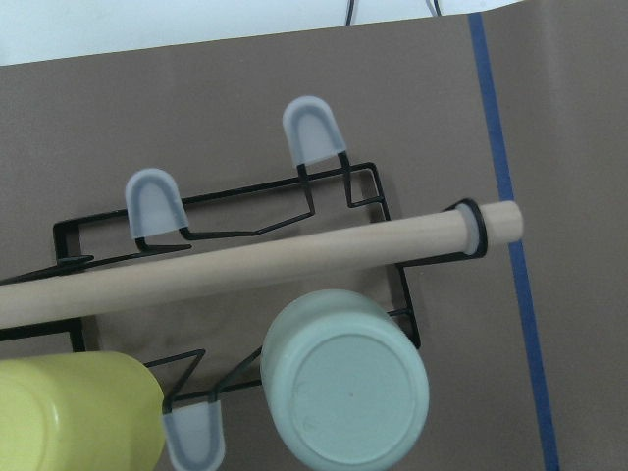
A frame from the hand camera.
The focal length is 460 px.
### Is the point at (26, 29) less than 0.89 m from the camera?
yep

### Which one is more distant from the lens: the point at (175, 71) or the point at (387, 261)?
the point at (175, 71)

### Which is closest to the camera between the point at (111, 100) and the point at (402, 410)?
the point at (402, 410)

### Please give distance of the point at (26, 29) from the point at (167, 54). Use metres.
0.216 m

